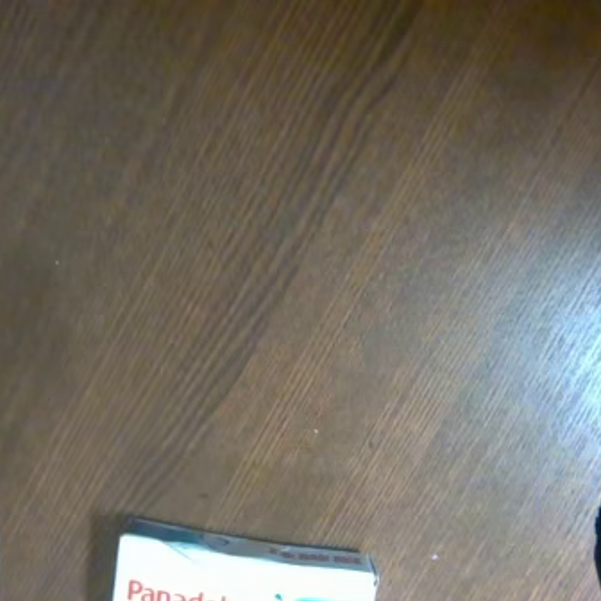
Ignoring sideways offset, the white box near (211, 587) is ahead of the fingertips along the gripper's pointing direction by 120 mm.
To bring the jaws onto the white box vertically in the wrist view, the gripper should travel 152 mm down.
To reach the white box, the hand has to go left.
